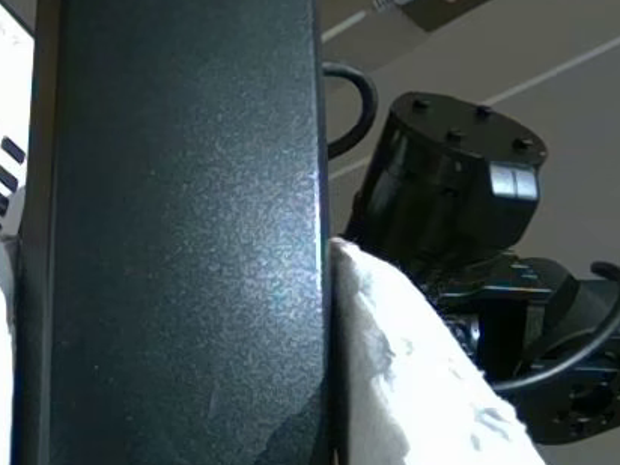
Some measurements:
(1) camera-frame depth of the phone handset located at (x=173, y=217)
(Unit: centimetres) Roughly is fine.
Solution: 10 cm
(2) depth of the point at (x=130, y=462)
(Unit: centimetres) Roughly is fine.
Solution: 9 cm
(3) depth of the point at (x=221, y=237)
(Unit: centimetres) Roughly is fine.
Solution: 10 cm
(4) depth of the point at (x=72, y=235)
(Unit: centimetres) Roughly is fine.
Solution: 10 cm
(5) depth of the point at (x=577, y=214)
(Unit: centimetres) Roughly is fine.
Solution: 98 cm
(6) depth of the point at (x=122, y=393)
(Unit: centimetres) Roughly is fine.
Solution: 10 cm
